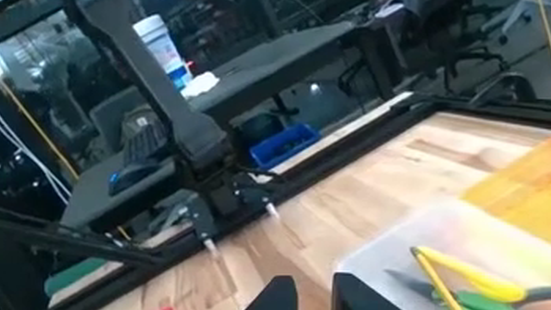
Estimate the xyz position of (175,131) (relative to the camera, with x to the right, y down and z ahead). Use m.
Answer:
(-0.142, -0.032, 0.725)

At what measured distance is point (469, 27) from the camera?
12.643 ft

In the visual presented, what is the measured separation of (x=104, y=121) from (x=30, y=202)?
0.774m

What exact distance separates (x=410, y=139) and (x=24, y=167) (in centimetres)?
337.2

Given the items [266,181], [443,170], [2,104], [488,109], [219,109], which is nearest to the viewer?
[443,170]

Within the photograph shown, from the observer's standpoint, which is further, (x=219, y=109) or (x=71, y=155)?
(x=71, y=155)

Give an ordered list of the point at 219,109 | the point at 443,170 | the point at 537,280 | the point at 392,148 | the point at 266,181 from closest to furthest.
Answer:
the point at 537,280 → the point at 443,170 → the point at 392,148 → the point at 266,181 → the point at 219,109

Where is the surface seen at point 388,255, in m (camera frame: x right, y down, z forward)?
(0.108, 0.097, 0.485)

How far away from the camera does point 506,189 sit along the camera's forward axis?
0.495 meters

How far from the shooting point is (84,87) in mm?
3708

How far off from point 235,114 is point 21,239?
1.746 feet

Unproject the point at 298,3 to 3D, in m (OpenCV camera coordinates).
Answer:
(0.174, -1.177, 4.143)

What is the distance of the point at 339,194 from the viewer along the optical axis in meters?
0.711

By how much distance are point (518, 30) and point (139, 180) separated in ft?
11.791

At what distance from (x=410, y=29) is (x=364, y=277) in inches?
132.42

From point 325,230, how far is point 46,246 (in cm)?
39.7

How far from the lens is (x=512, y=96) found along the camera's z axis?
0.707 meters

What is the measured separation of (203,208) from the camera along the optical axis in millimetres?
829

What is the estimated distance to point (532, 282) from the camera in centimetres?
38.4

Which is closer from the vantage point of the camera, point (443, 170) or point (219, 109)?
point (443, 170)

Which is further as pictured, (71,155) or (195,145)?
(71,155)

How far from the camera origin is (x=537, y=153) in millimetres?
506

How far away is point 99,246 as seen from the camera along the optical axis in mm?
724
